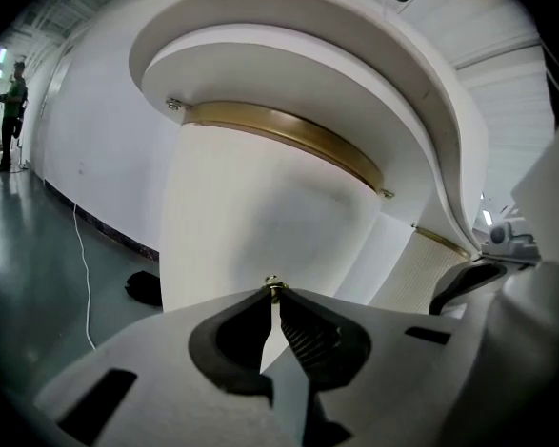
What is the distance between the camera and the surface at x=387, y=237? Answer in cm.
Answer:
60.7
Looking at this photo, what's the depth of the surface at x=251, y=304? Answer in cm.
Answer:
7.9
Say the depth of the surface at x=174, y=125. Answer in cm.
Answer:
50.6
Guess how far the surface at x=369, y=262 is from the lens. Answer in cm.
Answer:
65.0
